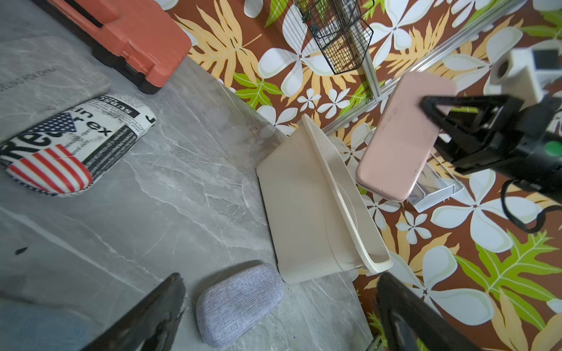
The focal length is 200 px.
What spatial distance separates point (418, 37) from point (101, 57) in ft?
2.919

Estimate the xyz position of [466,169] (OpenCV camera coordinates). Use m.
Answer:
(0.246, -0.005, 0.259)

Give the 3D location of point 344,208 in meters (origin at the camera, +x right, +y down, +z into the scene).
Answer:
(0.104, 0.052, 0.317)

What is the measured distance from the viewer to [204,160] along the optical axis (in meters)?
0.370

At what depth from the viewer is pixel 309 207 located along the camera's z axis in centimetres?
37.2

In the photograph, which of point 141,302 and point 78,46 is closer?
point 141,302

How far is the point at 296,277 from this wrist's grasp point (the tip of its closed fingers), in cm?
30.4

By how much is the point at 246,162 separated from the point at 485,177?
2.277 ft

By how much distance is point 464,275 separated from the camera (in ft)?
1.797

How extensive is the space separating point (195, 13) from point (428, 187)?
2.691 ft

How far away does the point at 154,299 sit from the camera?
76 mm

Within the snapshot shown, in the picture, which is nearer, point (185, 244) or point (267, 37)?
point (185, 244)

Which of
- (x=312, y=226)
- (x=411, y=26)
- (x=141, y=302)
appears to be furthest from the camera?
(x=411, y=26)

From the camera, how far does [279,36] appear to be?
1.854ft

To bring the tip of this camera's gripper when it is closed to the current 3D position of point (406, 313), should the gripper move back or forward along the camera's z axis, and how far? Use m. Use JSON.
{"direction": "back", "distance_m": 0.021}

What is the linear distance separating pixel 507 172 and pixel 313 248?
26.4cm

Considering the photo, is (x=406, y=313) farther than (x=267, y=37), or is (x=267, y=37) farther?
(x=267, y=37)

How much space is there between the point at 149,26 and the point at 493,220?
2.984ft

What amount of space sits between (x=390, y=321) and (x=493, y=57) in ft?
3.165

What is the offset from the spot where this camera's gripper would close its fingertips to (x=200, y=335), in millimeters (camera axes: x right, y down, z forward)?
(-88, 119, 124)

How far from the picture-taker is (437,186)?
63.5 cm

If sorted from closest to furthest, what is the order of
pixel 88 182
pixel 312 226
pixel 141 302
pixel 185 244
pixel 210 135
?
pixel 141 302 → pixel 88 182 → pixel 185 244 → pixel 312 226 → pixel 210 135

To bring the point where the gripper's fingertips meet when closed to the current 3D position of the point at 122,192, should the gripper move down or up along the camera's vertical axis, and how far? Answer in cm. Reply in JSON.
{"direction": "up", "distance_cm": 3.0}

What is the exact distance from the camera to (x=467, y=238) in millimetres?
565

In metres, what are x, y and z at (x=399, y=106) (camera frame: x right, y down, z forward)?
(0.161, -0.083, 0.263)

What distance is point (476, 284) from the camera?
0.529m

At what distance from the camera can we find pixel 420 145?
252 mm
